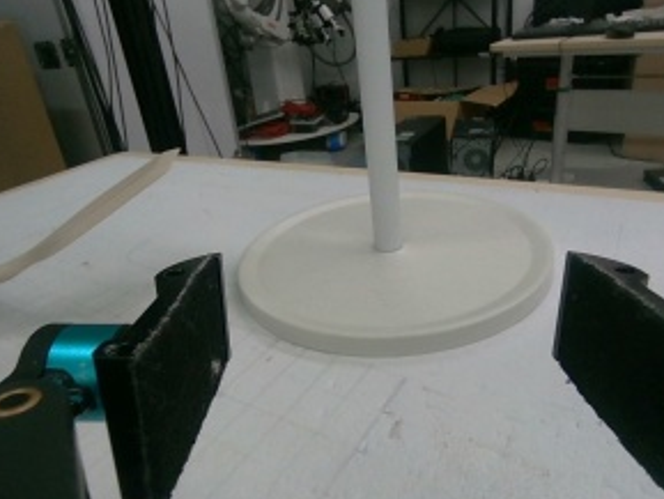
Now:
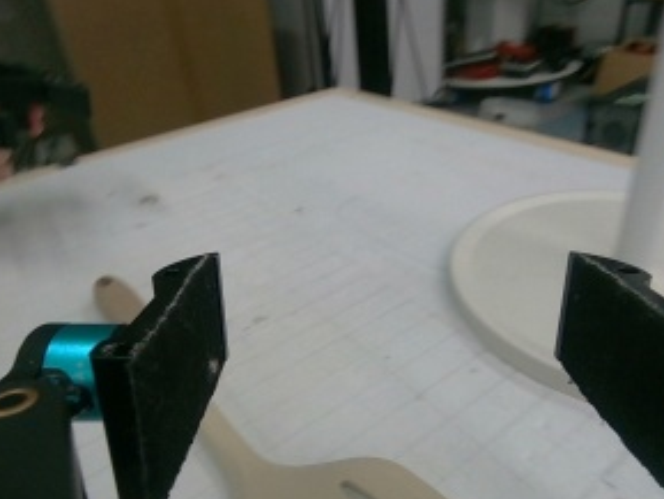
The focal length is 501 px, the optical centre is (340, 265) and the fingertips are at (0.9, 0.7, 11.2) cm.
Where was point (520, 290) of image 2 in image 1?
[304, 284]
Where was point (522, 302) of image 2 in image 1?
[310, 294]
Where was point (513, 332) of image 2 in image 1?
[303, 318]
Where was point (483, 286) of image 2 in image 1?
[271, 287]
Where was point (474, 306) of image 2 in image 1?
[263, 305]
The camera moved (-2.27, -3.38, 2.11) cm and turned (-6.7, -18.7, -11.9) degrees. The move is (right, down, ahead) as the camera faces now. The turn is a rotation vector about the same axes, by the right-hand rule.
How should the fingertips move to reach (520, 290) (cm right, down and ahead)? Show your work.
Same point in image 1: (304, 284)
Lens distortion: small
Without the rotation = (304, 284) rotated by (6.7, 18.7, 11.9) degrees = (472, 234)
Parallax in y = 234 - 290 = -56 px
Pixels from centre = 234 - 265 = -31 px
Depth = (focal length · move down - pixels from centre · move ahead) / parallax = (501 · (-3.38) - (-31) · 2.11) / (-56) = (-1693.38 - (-65.41)) / (-56) = -1627.97 / (-56) = 29.1 cm
Right of the camera = (x - centre x) · depth / focal length = (520 - 340) · 29.1 / 501 = 10.5 cm
Down from the camera = (y - centre y) · depth / focal length = (290 - 265) · 29.1 / 501 = 1.5 cm
Offset = (right, down, depth) - fingertips = (10.5, 1.5, 29.1) - (0.9, 0.7, 11.2) = (9.6, 0.8, 17.9) cm
Between the fingers? no
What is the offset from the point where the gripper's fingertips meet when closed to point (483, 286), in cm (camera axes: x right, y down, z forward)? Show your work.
Same point in image 1: (271, 287)
Lens distortion: small
Without the rotation = (271, 287) rotated by (6.7, 18.7, 11.9) degrees = (438, 231)
Parallax in y = 231 - 286 = -55 px
Pixels from centre = 231 - 265 = -34 px
Depth = (focal length · move down - pixels from centre · move ahead) / parallax = (501 · (-3.38) - (-34) · 2.11) / (-55) = (-1693.38 - (-71.74)) / (-55) = -1621.64 / (-55) = 29.5 cm
Right of the camera = (x - centre x) · depth / focal length = (483 - 340) · 29.5 / 501 = 8.4 cm
Down from the camera = (y - centre y) · depth / focal length = (286 - 265) · 29.5 / 501 = 1.2 cm
Offset = (right, down, depth) - fingertips = (8.4, 1.2, 29.5) - (0.9, 0.7, 11.2) = (7.5, 0.5, 18.3) cm
Between the fingers? no
